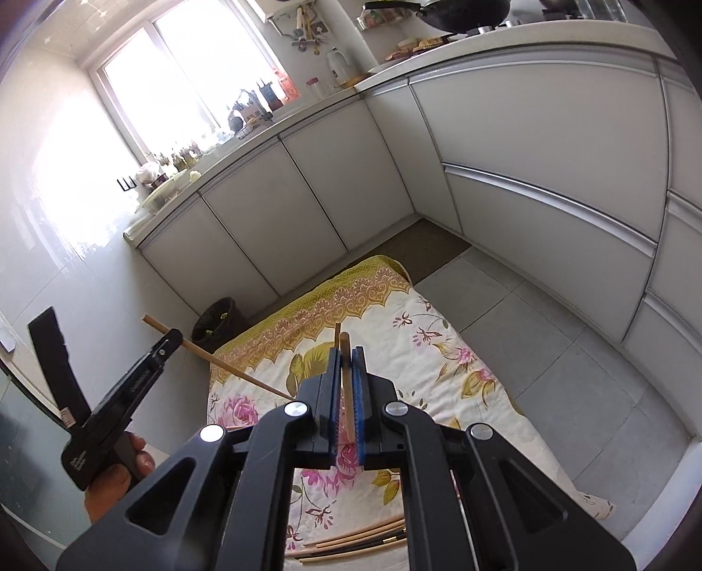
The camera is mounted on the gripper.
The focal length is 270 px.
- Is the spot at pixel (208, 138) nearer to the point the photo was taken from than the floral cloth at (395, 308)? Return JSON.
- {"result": false}
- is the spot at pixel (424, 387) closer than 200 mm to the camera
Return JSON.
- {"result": false}
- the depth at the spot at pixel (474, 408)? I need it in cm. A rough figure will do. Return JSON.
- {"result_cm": 35}
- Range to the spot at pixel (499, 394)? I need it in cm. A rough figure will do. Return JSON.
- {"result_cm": 35}
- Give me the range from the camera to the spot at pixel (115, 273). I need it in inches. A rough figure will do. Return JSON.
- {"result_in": 30}
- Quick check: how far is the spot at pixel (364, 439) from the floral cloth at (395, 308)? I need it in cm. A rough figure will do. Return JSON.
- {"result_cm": 53}
